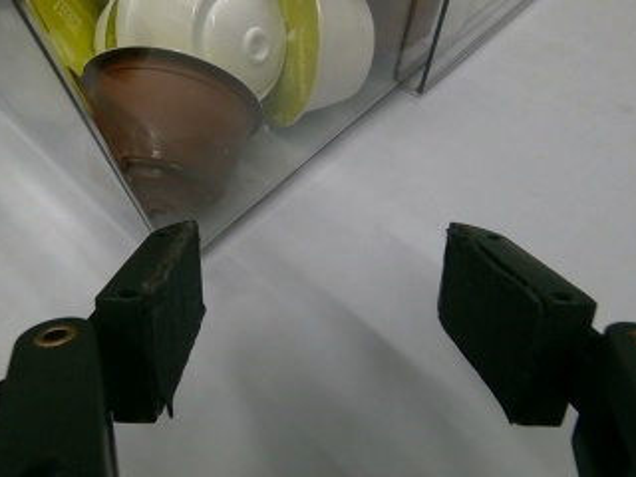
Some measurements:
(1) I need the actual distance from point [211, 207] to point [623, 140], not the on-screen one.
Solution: 6.2 inches.
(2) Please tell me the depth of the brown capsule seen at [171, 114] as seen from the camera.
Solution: 4.3 inches.
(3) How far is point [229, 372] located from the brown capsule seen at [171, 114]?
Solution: 2.8 inches.
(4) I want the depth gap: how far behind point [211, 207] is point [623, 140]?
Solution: 1.2 inches.
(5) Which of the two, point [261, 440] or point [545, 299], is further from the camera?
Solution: Point [261, 440].
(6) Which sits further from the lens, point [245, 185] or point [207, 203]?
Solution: Point [245, 185].
